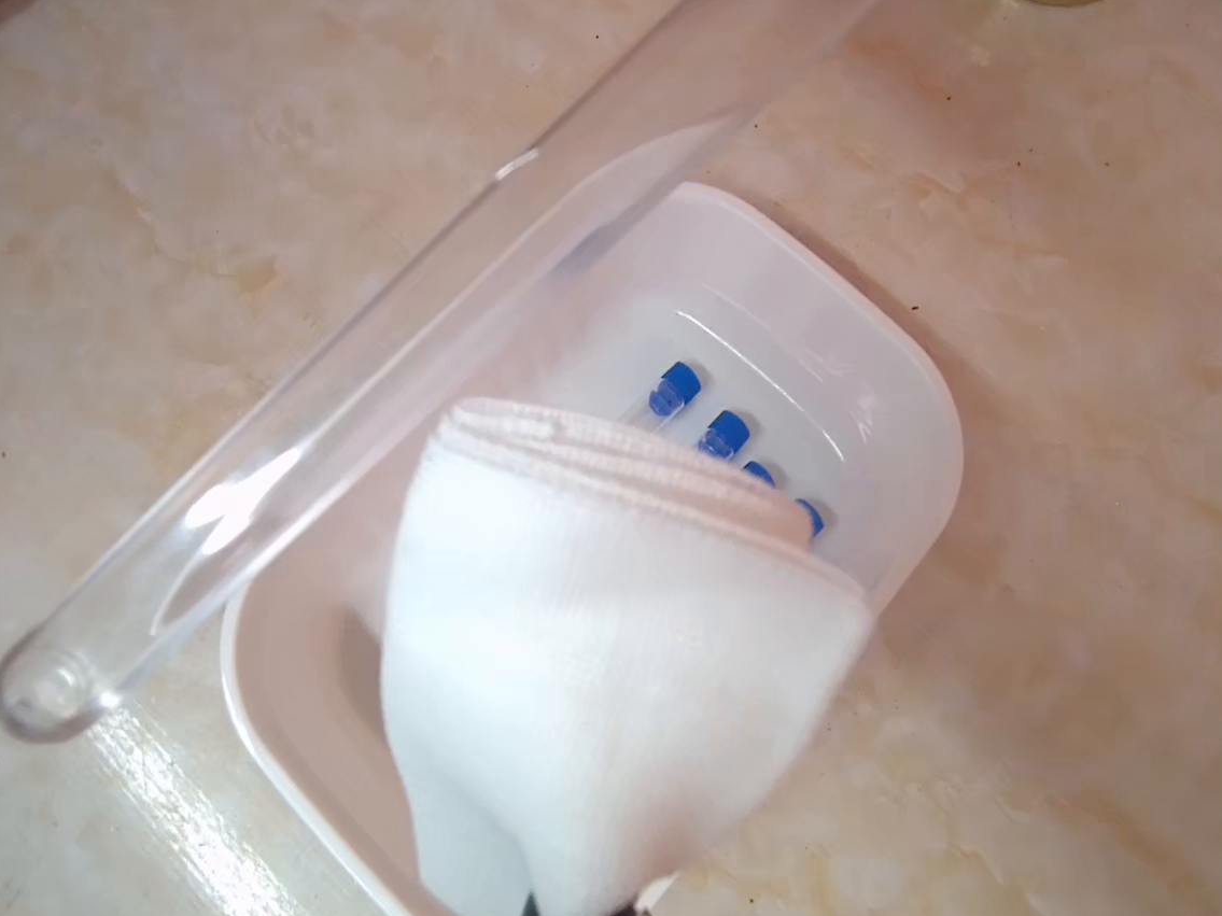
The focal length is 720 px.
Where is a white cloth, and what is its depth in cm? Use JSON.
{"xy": [624, 636], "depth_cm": 8.4}
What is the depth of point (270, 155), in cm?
34.8
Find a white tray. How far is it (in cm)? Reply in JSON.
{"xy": [711, 291], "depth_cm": 30.9}
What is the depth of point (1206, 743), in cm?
28.5
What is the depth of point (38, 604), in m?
0.30
